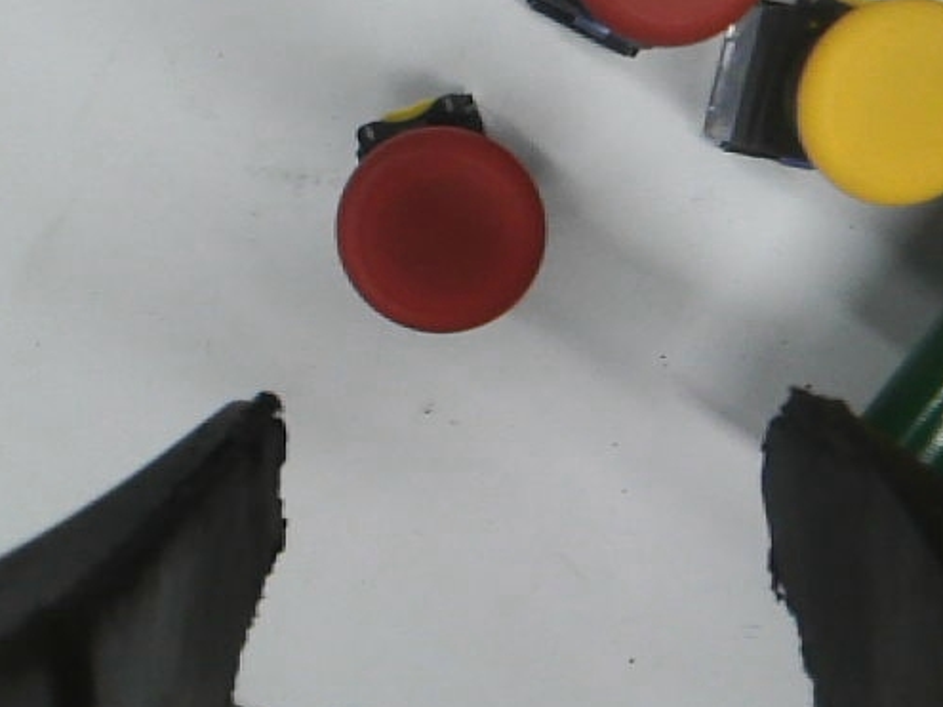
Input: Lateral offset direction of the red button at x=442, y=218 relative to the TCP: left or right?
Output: Left, no doubt.
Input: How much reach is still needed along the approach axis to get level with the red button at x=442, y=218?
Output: Something like 64 mm.
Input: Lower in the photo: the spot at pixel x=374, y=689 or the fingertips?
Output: In the photo, the spot at pixel x=374, y=689 appears lower than the fingertips.
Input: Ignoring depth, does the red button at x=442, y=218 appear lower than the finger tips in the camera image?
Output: No.
